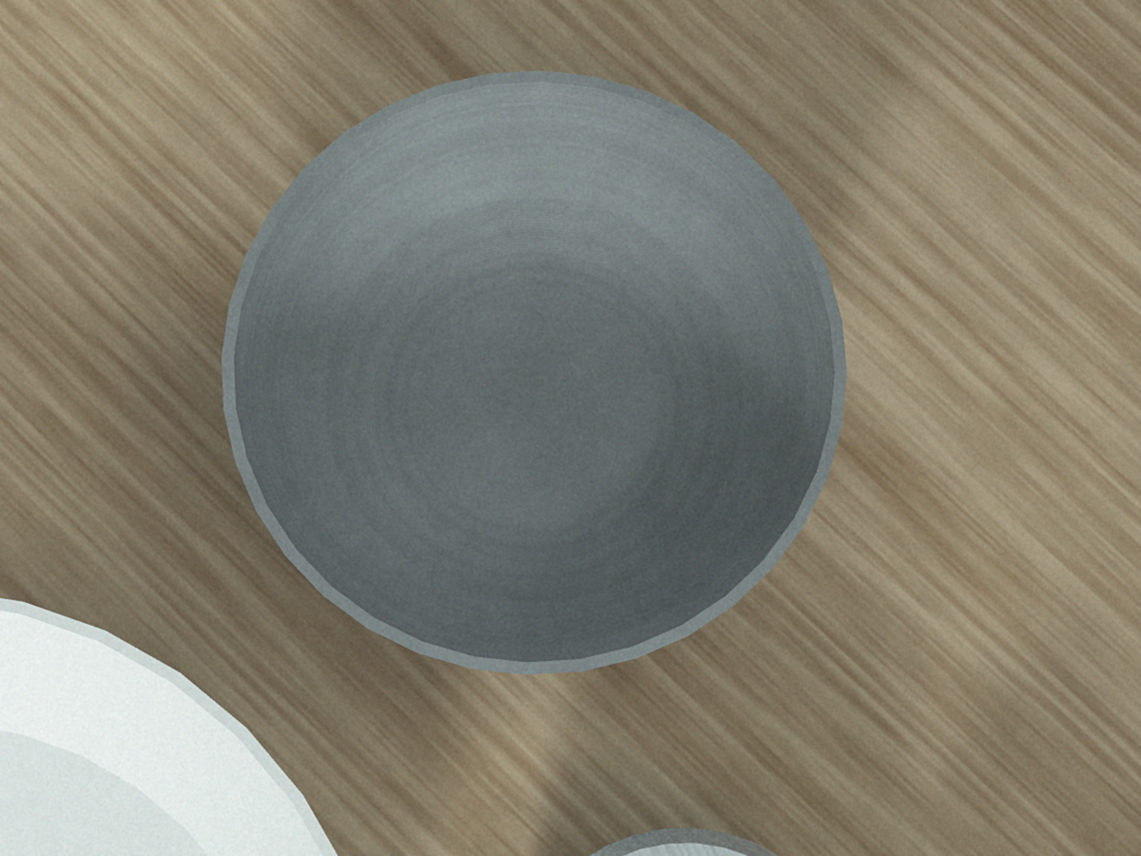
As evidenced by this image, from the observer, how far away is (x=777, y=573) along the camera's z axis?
0.724m

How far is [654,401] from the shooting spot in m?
0.730

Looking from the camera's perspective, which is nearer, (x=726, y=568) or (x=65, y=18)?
(x=726, y=568)

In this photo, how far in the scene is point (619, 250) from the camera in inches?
28.93

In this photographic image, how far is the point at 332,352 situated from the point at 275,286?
0.088ft

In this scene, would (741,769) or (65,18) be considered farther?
(65,18)

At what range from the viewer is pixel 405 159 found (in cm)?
71.7

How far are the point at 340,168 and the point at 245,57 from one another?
6.7 centimetres

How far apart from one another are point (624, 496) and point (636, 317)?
0.048 metres

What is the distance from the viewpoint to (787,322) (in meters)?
0.709

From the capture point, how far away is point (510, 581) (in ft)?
2.337

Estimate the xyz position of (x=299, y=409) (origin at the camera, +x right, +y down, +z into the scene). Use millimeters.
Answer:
(-69, -5, 710)

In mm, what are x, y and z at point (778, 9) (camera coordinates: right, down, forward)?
(56, -114, 761)

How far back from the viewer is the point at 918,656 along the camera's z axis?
71.9 centimetres

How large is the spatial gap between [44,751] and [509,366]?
15.4 cm

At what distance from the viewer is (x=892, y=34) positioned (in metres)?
0.760

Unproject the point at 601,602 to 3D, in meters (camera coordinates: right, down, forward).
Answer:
(0.008, 0.044, 0.703)

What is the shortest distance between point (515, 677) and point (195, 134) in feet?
0.556

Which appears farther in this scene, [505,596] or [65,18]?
[65,18]

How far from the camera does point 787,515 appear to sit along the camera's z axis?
685 millimetres

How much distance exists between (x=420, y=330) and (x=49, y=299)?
0.322 ft
